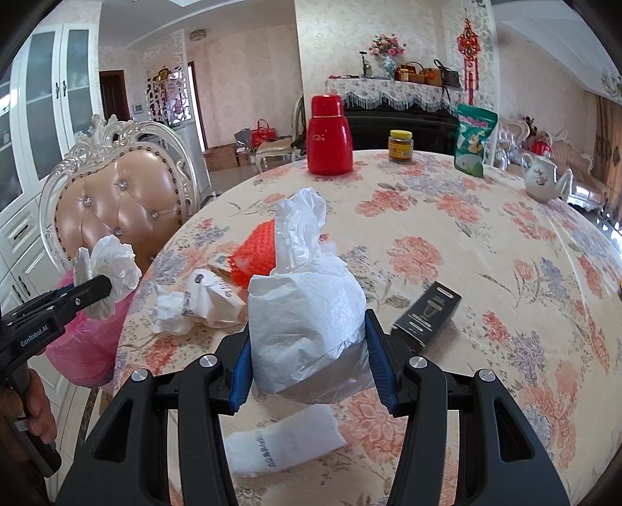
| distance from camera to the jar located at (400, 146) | 701 mm |
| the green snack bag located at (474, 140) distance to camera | 581 mm |
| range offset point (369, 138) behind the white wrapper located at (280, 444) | 1960 mm |
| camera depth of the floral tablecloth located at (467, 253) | 338 mm |
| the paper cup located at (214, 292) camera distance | 253 mm |
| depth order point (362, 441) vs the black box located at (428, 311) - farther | the black box located at (428, 311) |
